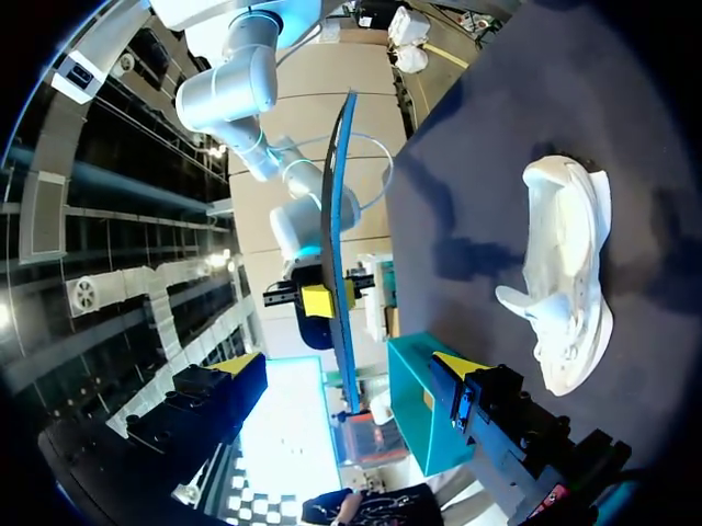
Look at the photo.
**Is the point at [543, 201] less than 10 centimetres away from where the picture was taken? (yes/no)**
no

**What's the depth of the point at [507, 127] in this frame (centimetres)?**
26.4 centimetres from the camera.

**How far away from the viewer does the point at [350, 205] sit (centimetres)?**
46.5 centimetres.

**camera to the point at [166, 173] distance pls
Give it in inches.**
About 159.0 inches.

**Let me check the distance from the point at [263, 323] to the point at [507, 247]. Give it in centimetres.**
roughly 254.3 centimetres

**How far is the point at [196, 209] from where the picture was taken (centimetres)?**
Its depth is about 539.2 centimetres.

